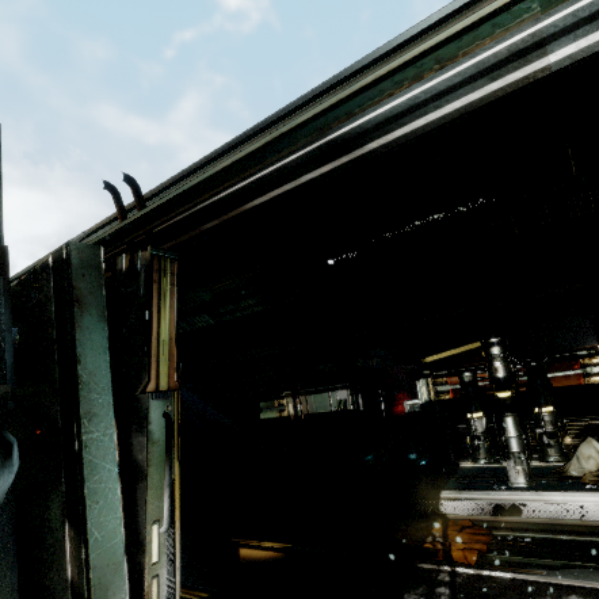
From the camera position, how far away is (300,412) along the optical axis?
1121 cm

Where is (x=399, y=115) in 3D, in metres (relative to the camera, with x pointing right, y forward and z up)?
(0.65, 2.91, 1.17)

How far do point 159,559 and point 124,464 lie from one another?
17.2 inches

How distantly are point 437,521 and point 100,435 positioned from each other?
257 inches

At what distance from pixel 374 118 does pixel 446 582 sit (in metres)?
4.96

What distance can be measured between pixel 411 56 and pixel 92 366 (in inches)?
64.0

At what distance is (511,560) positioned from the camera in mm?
5062

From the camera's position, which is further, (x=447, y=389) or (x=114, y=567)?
(x=447, y=389)

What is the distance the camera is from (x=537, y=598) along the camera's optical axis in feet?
13.5

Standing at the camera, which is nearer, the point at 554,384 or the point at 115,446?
the point at 115,446

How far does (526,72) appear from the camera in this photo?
8.71 ft

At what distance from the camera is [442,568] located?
5072mm

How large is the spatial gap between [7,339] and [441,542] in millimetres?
5775

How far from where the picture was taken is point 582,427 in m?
7.49

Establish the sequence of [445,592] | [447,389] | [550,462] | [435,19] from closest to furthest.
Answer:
1. [435,19]
2. [445,592]
3. [550,462]
4. [447,389]

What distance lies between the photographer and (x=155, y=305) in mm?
1908

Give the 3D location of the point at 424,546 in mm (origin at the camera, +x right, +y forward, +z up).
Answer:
(1695, 5537, -3350)

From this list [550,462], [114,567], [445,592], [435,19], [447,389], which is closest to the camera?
[114,567]

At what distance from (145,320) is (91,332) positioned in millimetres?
234

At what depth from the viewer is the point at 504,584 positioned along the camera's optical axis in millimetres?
4479

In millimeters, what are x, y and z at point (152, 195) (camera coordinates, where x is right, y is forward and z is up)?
(-1145, 3509, 791)

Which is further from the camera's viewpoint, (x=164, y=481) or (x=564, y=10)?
(x=564, y=10)

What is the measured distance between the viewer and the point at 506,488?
6615 mm
